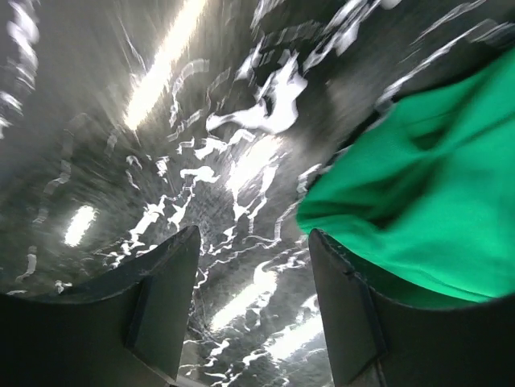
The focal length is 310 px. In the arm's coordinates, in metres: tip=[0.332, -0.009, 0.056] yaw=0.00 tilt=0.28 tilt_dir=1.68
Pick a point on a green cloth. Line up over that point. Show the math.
Green cloth: at (417, 199)
Spot straight below the gripper: (258, 180)
Error right in the image ≈ 0.089 m
Error up in the image ≈ 0.003 m
Image right, in the arm's axes = (cos(yaw), sin(yaw)) = (cos(0.00), sin(0.00)) = (1.000, 0.000)
Image up, in the arm's axes = (-sin(yaw), cos(yaw)) = (0.000, 1.000)
Move = error right · image right + error up · image up = 0.089 · (1.000, 0.000) + 0.003 · (0.000, 1.000) = (0.089, 0.003) m
Target = tip + move = (0.332, -0.009) + (0.089, 0.003) = (0.421, -0.006) m
Length of the move = √(0.089² + 0.003²) = 0.089 m
Lined up already (within 0.02 m)? 0.089 ≥ 0.02, so no
